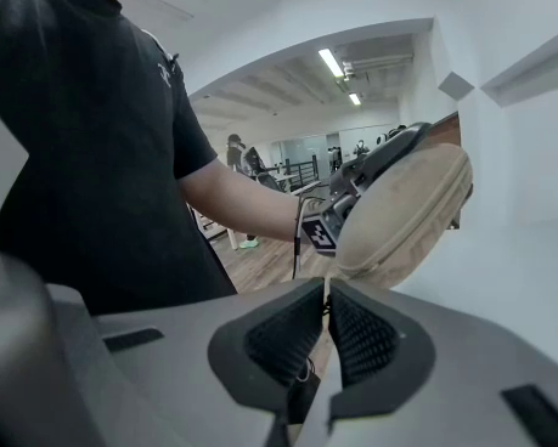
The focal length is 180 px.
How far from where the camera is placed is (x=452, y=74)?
0.632m

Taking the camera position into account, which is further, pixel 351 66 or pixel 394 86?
pixel 394 86

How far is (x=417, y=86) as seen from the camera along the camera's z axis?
2.075m

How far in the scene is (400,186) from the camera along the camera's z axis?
0.107 metres

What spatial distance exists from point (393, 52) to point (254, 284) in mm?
4314

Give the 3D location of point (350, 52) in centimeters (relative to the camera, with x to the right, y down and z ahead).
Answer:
(117.9, -319.3, 234.0)

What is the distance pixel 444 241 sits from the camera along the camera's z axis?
47.8cm

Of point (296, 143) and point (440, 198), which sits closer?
point (440, 198)

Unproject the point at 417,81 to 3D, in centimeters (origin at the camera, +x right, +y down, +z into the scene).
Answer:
(231.8, -245.0, 198.1)

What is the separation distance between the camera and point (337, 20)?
911 millimetres

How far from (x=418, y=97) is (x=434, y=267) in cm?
357.5

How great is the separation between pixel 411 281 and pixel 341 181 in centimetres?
39.3

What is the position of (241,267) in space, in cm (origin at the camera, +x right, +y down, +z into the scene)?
(-43.9, 51.3, 218.7)

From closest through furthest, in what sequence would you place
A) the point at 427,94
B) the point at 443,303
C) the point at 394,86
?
the point at 443,303, the point at 427,94, the point at 394,86

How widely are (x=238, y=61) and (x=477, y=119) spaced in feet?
7.406

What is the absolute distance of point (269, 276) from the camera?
1.928 m

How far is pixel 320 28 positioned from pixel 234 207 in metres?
1.798

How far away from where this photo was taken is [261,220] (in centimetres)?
30.8

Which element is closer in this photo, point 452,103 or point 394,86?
point 452,103

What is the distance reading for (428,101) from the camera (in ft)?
5.682

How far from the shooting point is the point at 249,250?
2600mm

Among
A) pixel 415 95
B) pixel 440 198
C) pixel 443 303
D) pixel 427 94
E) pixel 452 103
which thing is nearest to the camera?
pixel 440 198

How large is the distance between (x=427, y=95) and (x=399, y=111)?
220.2 centimetres
